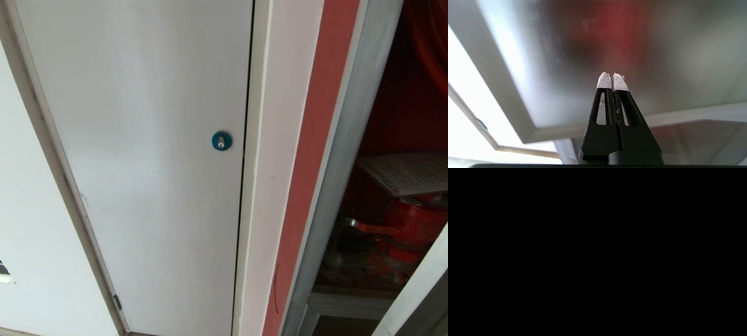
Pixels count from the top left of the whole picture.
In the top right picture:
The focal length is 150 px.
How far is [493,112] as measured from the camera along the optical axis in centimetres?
88.9

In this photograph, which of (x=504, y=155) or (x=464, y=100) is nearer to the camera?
(x=464, y=100)

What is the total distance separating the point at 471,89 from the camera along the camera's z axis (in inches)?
31.28

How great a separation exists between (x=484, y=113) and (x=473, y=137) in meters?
0.310

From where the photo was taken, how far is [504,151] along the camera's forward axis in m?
1.109

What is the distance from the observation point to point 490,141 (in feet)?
3.489

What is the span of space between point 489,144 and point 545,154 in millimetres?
405

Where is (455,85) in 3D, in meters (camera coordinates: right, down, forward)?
(-0.751, 0.006, 0.802)

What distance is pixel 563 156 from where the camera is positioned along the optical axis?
578 mm

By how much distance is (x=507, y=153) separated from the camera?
3.630ft

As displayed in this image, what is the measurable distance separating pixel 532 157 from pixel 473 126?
1.392 ft

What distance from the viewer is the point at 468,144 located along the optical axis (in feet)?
3.721

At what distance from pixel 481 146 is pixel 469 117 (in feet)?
1.103

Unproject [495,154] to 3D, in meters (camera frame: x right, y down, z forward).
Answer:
(-0.784, 0.546, 1.163)

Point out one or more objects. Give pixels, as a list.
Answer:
- door [658,58]

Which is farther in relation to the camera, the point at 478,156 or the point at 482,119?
the point at 478,156

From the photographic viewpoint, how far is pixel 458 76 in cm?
75.6
